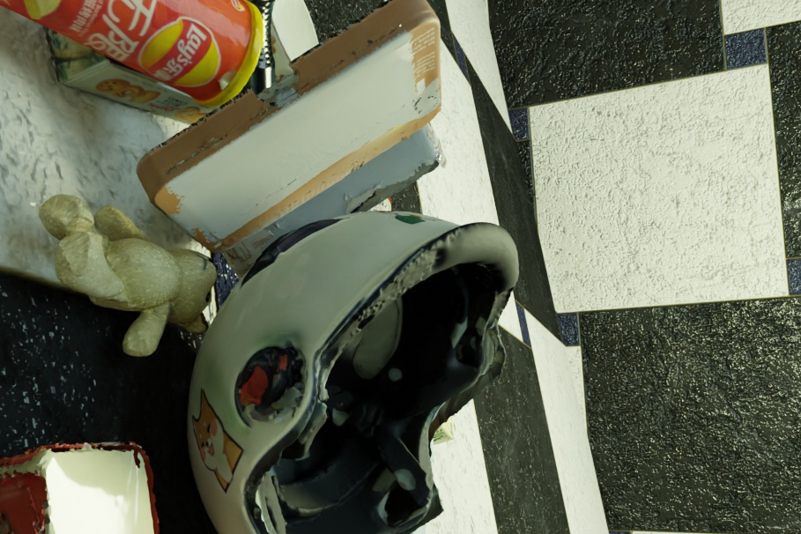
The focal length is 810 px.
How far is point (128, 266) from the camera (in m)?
0.459
